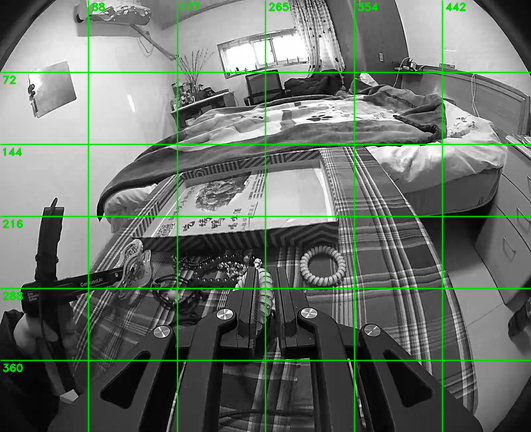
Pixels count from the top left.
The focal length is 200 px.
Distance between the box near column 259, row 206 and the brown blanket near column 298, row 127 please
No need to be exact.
25 inches

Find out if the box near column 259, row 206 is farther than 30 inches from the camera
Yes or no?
no

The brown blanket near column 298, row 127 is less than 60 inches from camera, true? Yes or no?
yes

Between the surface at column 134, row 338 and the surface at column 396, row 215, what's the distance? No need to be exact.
15 inches

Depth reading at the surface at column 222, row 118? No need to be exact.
45 inches

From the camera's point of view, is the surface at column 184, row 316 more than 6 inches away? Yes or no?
yes

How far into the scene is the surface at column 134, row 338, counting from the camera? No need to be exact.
7 inches

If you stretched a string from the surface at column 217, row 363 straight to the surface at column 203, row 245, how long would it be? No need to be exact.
9 inches

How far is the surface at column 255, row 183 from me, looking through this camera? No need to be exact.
16 inches

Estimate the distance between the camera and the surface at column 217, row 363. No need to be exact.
2 inches

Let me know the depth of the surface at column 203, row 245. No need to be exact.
11 inches

